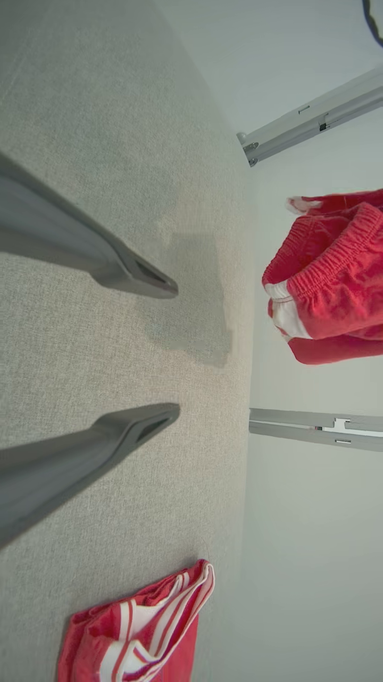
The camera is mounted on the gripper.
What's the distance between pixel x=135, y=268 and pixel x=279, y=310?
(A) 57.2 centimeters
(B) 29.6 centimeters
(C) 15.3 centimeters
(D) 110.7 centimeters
(C)
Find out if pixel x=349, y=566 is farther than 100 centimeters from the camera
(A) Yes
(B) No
(B)
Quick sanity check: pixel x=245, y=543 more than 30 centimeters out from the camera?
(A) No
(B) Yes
(B)
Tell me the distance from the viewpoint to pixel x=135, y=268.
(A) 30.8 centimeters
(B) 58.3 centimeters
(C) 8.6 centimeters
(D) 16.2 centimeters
(C)
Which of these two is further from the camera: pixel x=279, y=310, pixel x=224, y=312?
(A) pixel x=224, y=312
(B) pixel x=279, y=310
(A)
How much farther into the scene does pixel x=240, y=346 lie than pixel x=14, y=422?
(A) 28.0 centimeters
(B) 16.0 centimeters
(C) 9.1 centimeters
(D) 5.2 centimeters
(A)
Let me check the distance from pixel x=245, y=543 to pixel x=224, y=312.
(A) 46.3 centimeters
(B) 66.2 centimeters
(B)
